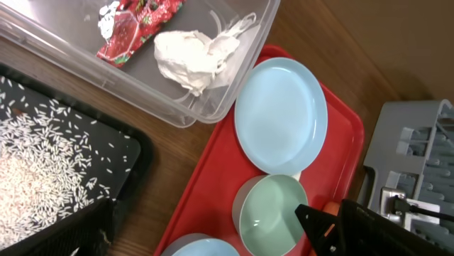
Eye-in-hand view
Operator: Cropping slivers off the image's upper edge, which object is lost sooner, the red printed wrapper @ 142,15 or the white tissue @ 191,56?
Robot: the red printed wrapper
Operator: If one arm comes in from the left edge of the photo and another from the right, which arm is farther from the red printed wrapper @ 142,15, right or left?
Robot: right
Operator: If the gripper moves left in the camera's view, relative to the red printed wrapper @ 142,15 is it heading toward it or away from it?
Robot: toward it
